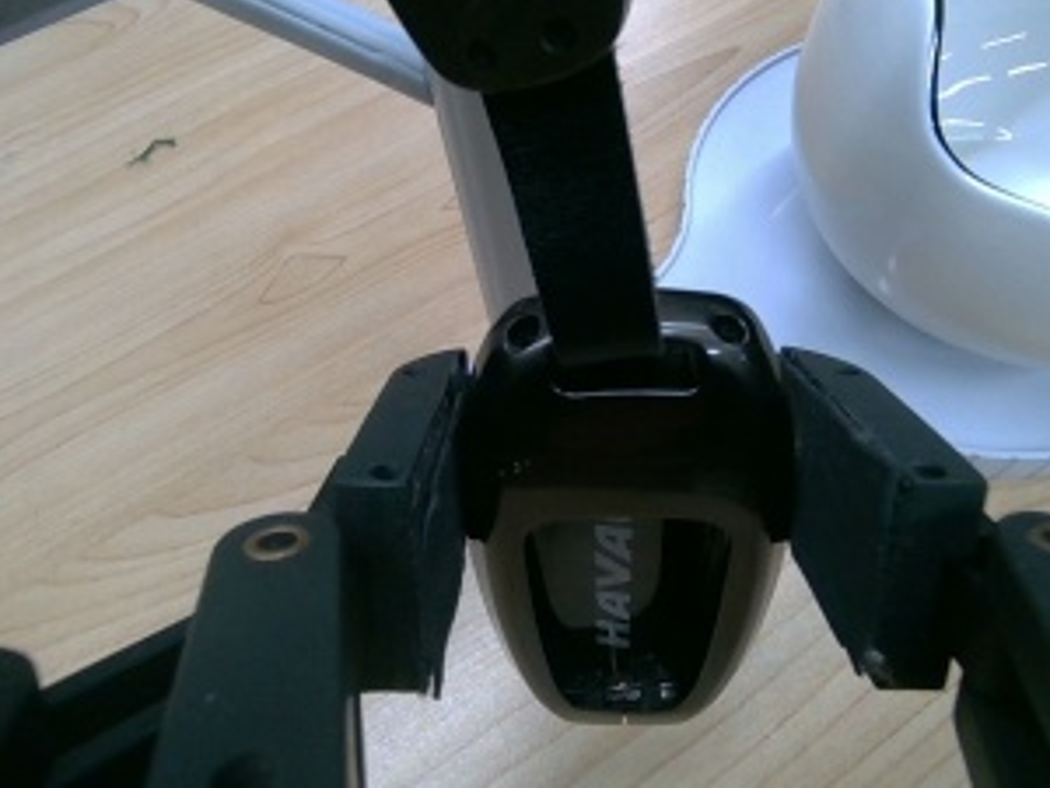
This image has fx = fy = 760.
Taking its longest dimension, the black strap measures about 0.029 m.
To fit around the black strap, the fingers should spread 0.012 m.
